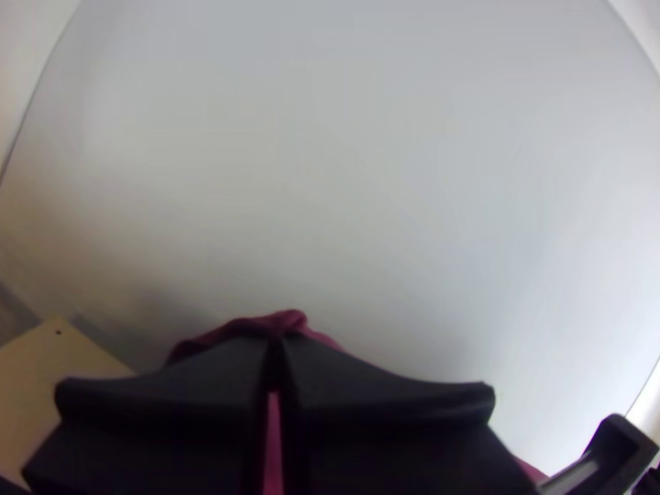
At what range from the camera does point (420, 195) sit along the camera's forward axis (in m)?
0.403

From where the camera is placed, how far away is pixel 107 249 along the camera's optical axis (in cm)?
38.5

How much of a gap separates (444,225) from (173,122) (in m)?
0.391

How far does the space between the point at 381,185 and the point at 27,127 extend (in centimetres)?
61.8

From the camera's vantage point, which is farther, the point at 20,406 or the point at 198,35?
the point at 198,35

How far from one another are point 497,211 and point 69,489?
19.27 inches

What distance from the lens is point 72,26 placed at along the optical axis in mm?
317

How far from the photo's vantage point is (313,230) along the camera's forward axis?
1.317 feet

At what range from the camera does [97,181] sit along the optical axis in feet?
1.209

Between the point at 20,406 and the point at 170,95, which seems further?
the point at 170,95

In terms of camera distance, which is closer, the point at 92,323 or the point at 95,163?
the point at 95,163

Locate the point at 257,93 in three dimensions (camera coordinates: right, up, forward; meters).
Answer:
(-0.087, 0.199, 0.366)

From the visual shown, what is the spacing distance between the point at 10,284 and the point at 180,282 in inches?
16.49

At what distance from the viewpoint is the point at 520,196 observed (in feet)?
1.357

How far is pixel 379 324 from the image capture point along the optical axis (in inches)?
16.95

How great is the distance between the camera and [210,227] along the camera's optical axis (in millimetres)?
391

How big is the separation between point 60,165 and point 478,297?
0.688 metres

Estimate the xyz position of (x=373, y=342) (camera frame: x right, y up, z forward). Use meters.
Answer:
(0.065, -0.133, 0.434)

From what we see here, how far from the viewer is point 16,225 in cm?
36.4

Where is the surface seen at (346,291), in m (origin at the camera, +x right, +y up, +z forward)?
(0.023, -0.059, 0.419)

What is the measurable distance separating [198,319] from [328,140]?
0.300m
